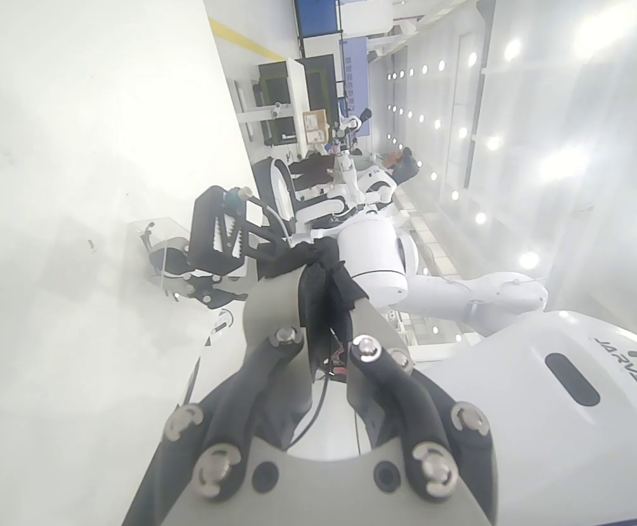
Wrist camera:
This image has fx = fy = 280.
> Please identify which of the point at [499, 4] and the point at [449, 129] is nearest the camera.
point at [499, 4]
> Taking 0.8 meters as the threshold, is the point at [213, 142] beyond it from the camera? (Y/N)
N
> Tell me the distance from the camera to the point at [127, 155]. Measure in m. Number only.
0.33
